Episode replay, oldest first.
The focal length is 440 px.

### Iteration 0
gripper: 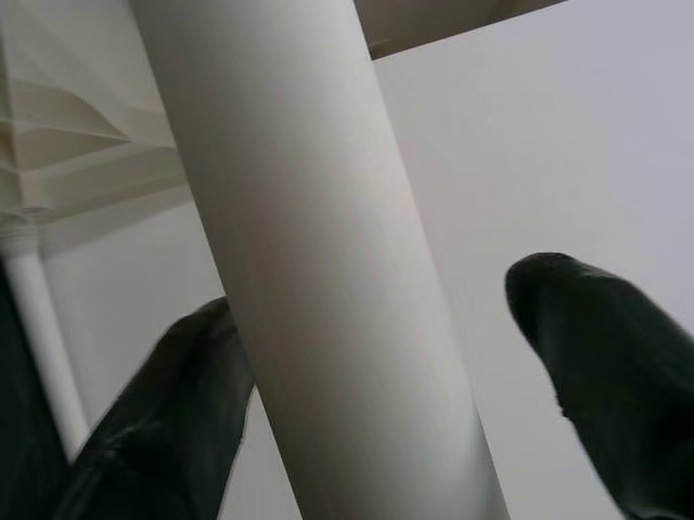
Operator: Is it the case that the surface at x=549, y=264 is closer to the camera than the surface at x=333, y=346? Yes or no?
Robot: no
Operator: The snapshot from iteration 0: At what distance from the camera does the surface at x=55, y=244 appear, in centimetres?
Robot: approx. 53.0 centimeters
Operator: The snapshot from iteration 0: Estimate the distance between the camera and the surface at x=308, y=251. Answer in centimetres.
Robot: approx. 6.6 centimeters

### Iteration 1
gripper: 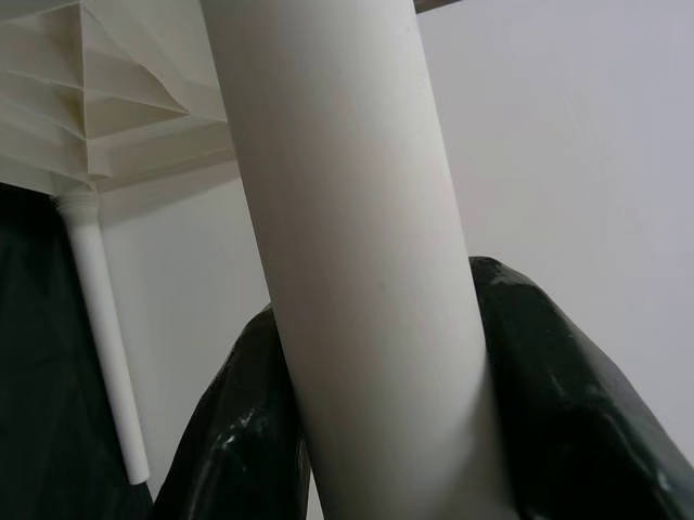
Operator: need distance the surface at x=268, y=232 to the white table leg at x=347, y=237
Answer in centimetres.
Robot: approx. 1.3 centimeters
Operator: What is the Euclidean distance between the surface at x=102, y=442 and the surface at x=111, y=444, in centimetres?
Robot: approx. 1.3 centimeters
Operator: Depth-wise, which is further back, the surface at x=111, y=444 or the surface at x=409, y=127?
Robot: the surface at x=111, y=444
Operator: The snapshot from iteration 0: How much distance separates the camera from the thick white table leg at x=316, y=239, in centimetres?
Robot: approx. 6.6 centimeters
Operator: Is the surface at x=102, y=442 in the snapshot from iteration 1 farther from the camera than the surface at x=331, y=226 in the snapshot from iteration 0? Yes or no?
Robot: yes
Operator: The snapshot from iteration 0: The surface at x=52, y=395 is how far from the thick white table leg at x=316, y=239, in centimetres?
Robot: approx. 58.2 centimeters
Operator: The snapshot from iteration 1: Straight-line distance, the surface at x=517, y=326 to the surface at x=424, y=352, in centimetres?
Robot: approx. 1.4 centimeters
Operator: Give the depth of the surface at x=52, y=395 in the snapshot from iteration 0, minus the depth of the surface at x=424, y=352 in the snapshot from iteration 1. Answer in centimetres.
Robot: 44.9 centimeters
